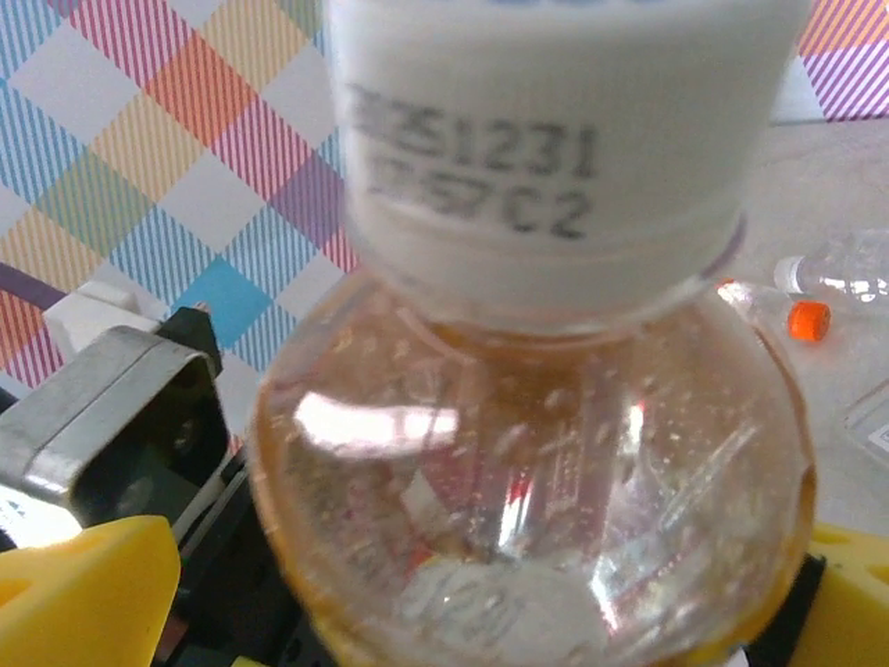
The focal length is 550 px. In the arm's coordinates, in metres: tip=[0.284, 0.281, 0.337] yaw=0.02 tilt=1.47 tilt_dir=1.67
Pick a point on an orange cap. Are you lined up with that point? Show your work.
Orange cap: at (810, 316)
Going straight down, the gripper lands: below the picture
Offset right in the picture ≈ 0.130 m
Offset up in the picture ≈ 0.293 m
Picture right, in the arm's axes = (cos(yaw), sin(yaw)) = (cos(0.02), sin(0.02)) = (1.000, 0.020)
Picture up, in the arm's axes = (-sin(yaw), cos(yaw)) = (-0.020, 1.000)
Move = offset right × picture right + offset up × picture up = 0.130 × (1.000, 0.020) + 0.293 × (-0.020, 1.000) = (0.124, 0.296) m
New position = tip + move = (0.284, 0.281) + (0.124, 0.296) = (0.408, 0.577) m
Length of the move = √(0.124² + 0.296²) = 0.321 m
Lined up (within 0.02 m)? 0.321 ≥ 0.02, so no
